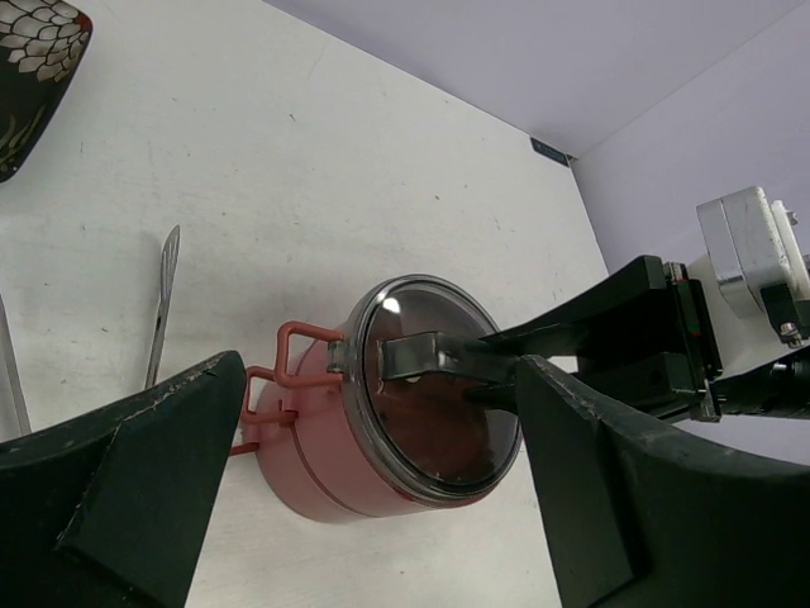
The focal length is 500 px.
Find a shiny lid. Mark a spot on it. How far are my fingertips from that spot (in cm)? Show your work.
Where the fingertips would meet: at (377, 364), depth ~ 14.9 cm
Shiny lid: at (448, 446), depth ~ 29.5 cm
Forward = object depth - fingertip depth = 29.5 - 14.9 = 14.6 cm
Right of the fingertips ~ 3.7 cm
Down from the fingertips ~ 6.5 cm
Straight-line distance = sqrt(forward**2 + right**2 + down**2) = sqrt(14.6**2 + 3.7**2 + 6.5**2) = 16.4 cm
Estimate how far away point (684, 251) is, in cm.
80.9
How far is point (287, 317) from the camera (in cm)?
44.1
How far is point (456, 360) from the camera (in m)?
0.27
